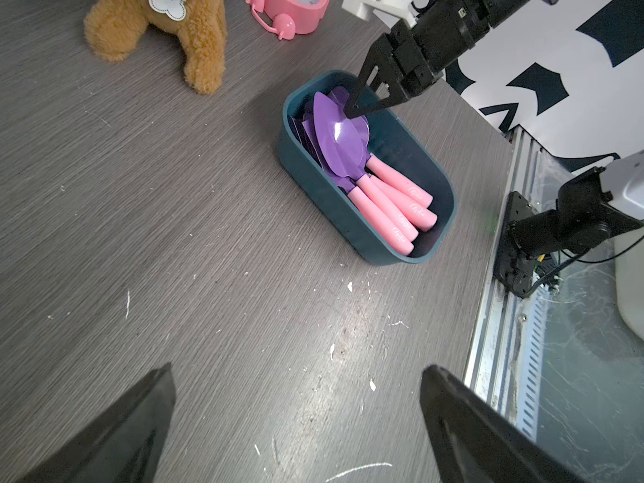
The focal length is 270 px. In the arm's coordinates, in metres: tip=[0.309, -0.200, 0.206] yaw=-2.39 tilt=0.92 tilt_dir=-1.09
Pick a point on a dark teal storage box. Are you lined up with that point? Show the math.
Dark teal storage box: at (317, 180)
Where the gripper would land, going straight down: (227, 366)
Error right in the picture: about 0.082 m
Error up in the picture: about 0.186 m
Picture right, in the arm's axes = (cos(yaw), sin(yaw)) = (cos(-2.39), sin(-2.39)) = (-0.731, -0.683)
Picture up, in the arm's axes = (-sin(yaw), cos(yaw)) = (0.683, -0.731)
Move = error right * picture right + error up * picture up = 0.082 * (-0.731, -0.683) + 0.186 * (0.683, -0.731) = (0.067, -0.192) m
Goal = tip + move = (0.309, -0.200) + (0.067, -0.192) = (0.376, -0.392) m
Length of the move = sqrt(0.067^2 + (-0.192)^2) = 0.203 m
Lined up (within 0.02 m)? 0.203 >= 0.02, so no
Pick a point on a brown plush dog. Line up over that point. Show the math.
Brown plush dog: at (204, 48)
Where the gripper would land, going straight down: (227, 366)
Error right in the picture: about -0.062 m
Error up in the picture: about 0.325 m
Picture right, in the arm's axes = (cos(yaw), sin(yaw)) = (cos(-2.39), sin(-2.39)) = (-0.731, -0.683)
Picture up, in the arm's axes = (-sin(yaw), cos(yaw)) = (0.683, -0.731)
Move = error right * picture right + error up * picture up = -0.062 * (-0.731, -0.683) + 0.325 * (0.683, -0.731) = (0.267, -0.195) m
Goal = tip + move = (0.309, -0.200) + (0.267, -0.195) = (0.576, -0.395) m
Length of the move = sqrt(0.267^2 + (-0.195)^2) = 0.331 m
Lined up to begin with (within 0.02 m)? 0.331 >= 0.02, so no
